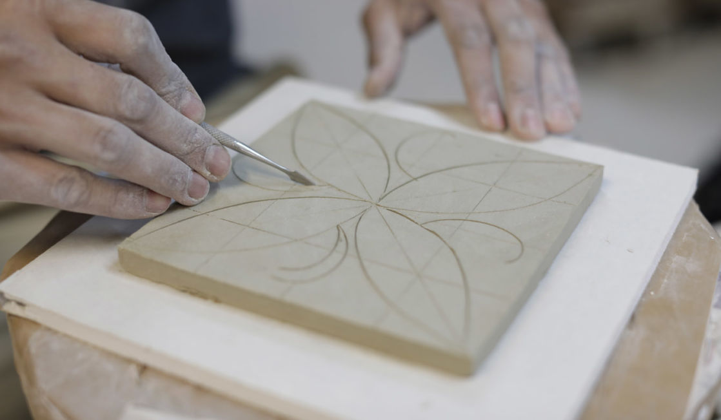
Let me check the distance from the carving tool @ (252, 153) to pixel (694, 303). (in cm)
17.4 centimetres
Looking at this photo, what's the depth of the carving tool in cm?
37.4 centimetres
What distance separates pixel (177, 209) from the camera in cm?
36.1 centimetres
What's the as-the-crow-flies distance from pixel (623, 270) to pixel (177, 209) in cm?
16.6 centimetres
